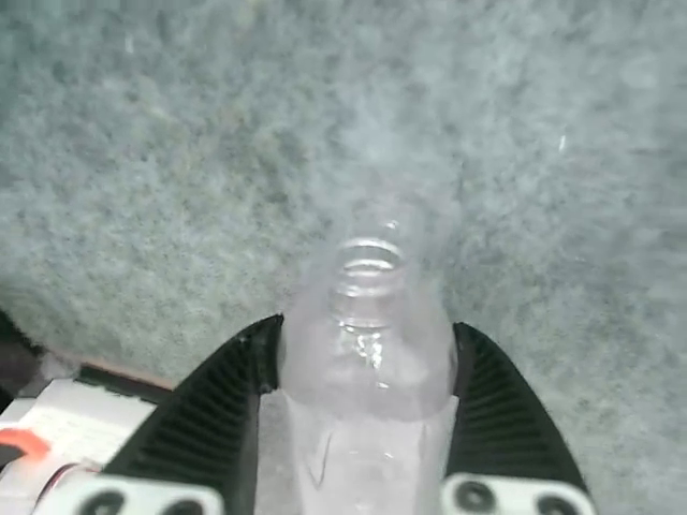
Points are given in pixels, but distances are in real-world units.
The distance separating the spot at pixel <20, 149> and the spot at pixel <670, 120> is roughly 6.7 inches.
The estimated depth of the spot at pixel <495, 321> from the camera is 5.8 inches.
The estimated depth of the spot at pixel <154, 53> from the camera is 4.7 inches.
As the crow flies, the spot at pixel <144, 486> to the spot at pixel <127, 220> is 3.8 inches.
